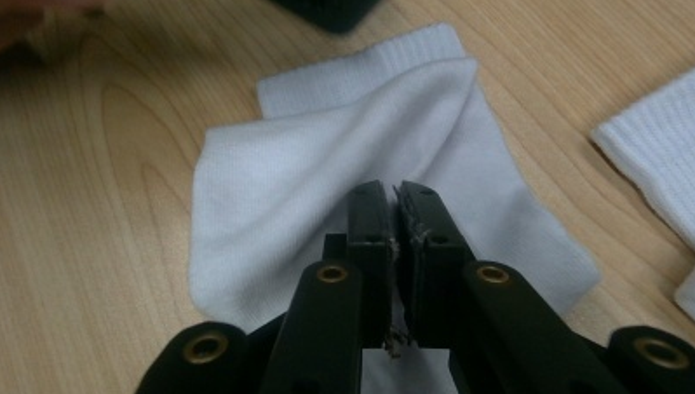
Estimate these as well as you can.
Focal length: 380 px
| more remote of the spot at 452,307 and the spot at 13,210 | spot at 13,210 |
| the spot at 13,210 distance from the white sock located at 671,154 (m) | 0.208 |
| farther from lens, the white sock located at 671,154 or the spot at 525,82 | spot at 525,82 |
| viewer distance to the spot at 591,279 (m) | 0.098 |
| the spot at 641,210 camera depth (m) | 0.115 |
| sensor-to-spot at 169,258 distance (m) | 0.117 |
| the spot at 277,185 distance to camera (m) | 0.100 |
